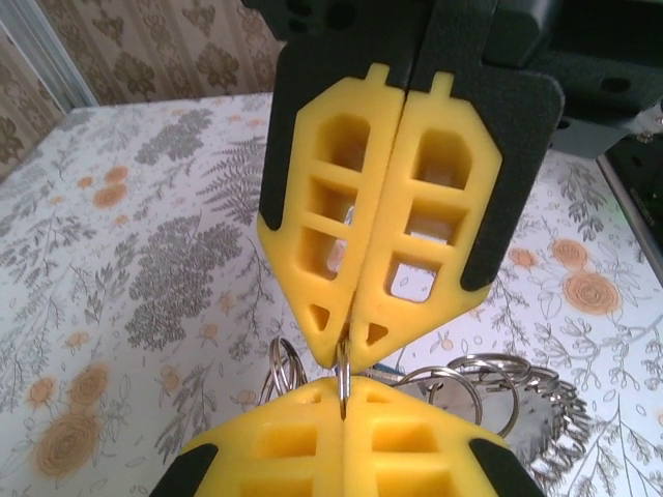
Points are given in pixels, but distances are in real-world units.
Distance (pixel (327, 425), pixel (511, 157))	2 inches.
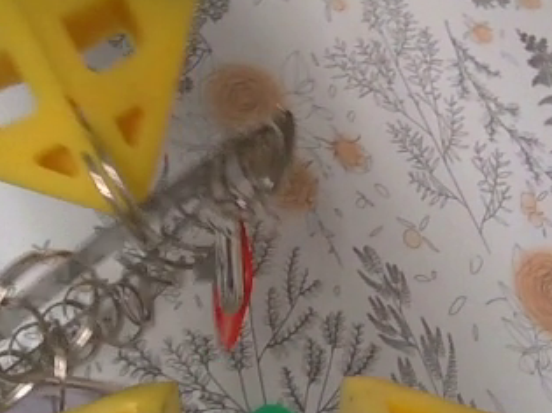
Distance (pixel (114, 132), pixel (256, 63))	9 inches.
